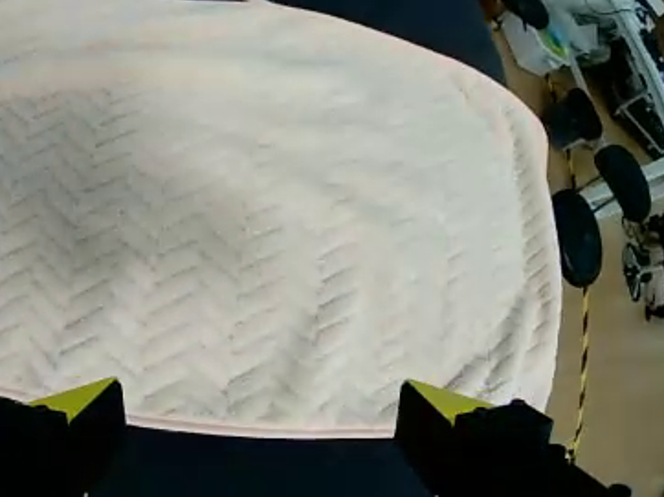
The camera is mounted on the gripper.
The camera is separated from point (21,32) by 20.2 centimeters.
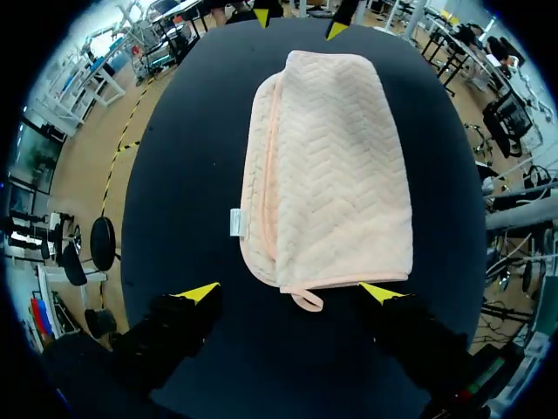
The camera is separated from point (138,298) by 20.0 centimeters.
